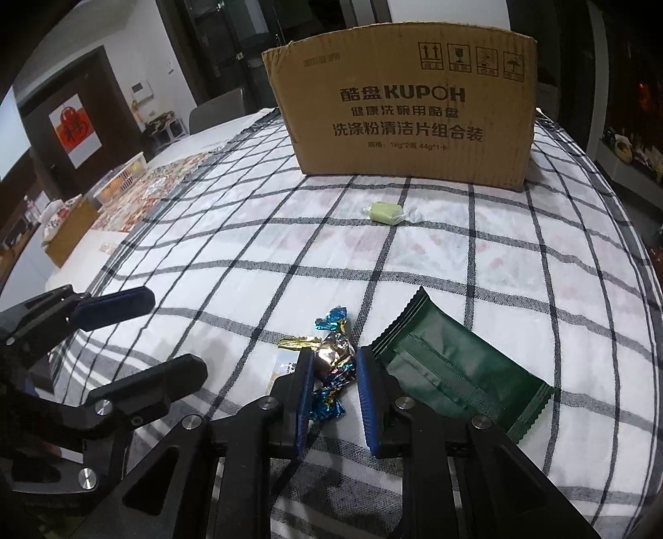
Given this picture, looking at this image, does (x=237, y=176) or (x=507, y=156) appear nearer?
(x=507, y=156)

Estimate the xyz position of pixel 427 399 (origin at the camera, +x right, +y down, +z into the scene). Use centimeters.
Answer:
(4.2, 5.3, 10.5)

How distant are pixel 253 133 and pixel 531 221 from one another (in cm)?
55.2

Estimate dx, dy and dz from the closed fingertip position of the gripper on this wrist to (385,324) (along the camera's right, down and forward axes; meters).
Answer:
(0.027, -0.015, 0.015)

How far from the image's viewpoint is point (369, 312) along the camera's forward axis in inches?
5.93

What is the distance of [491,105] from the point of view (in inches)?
5.23

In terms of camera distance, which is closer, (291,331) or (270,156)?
(291,331)

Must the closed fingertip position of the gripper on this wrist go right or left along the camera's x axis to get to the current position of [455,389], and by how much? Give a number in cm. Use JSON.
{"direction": "right", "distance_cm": 5.5}

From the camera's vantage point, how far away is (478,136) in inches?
6.34

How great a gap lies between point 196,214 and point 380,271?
0.840ft

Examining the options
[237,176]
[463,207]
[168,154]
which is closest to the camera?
[463,207]

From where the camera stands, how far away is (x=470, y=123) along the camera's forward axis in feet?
0.51

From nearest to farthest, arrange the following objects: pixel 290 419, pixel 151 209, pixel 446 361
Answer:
pixel 290 419, pixel 446 361, pixel 151 209

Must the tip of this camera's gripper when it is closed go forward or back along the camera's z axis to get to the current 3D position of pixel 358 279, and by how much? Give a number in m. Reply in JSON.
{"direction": "forward", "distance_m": 0.038}

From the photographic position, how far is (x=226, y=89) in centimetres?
141.2

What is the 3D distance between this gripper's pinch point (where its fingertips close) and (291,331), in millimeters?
39

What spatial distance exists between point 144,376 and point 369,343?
0.367ft

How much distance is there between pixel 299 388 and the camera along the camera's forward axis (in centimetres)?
8.8

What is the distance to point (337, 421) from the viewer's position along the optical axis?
116mm

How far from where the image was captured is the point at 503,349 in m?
0.12

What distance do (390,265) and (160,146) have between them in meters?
2.47

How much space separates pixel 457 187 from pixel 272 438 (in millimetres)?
236

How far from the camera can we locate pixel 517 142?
0.15m

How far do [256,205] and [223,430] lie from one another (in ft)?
0.78

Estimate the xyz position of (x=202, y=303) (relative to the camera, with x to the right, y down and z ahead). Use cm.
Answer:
(-10.8, 1.5, 18.7)

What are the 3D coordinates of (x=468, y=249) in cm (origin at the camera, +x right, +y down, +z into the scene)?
(9.4, -2.6, 16.2)

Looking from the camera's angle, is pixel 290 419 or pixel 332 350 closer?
pixel 290 419
